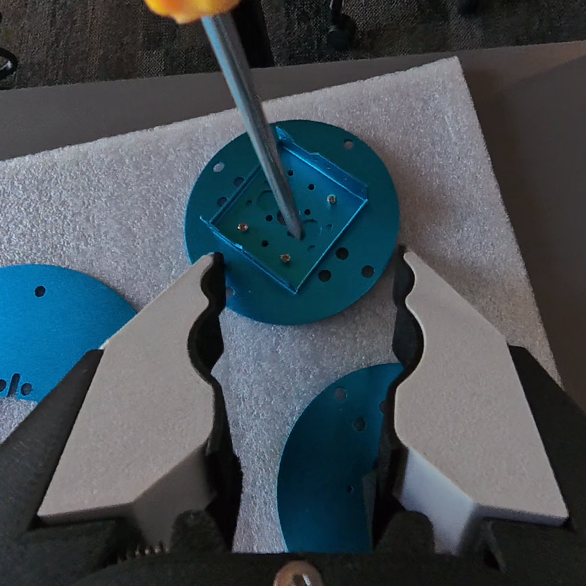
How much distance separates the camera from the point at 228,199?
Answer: Around 15.3 cm
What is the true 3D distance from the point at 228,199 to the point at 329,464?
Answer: Around 9.7 cm
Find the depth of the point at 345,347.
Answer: Around 14.8 cm
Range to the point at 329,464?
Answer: Around 13.7 cm
